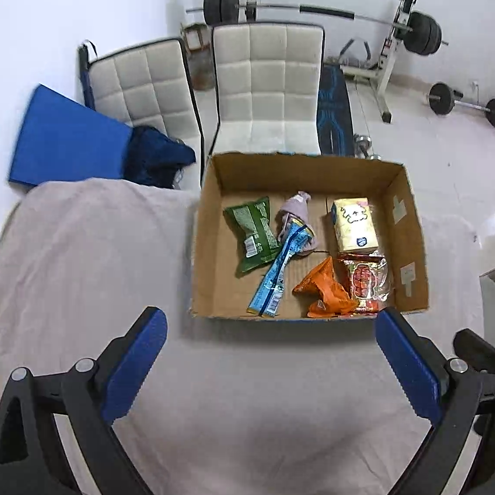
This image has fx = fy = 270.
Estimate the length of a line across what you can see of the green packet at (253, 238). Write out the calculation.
Real span ≈ 11.4 cm
Opposite edges: (244, 203), (261, 267)
Apparent span = sqrt((261 - 244)^2 + (267 - 203)^2) = 66 px
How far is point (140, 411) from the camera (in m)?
0.332
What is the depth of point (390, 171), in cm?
42.9
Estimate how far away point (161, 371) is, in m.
0.368
